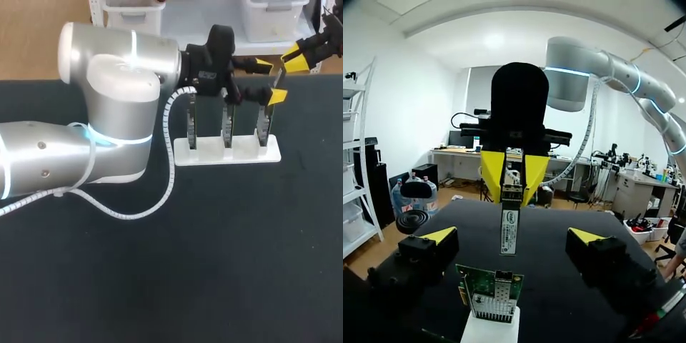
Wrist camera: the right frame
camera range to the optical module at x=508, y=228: 11.8 cm
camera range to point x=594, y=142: 270.1 cm
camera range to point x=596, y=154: 218.3 cm
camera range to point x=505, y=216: 11.8 cm
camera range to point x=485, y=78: 275.6 cm
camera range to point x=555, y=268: 27.7 cm
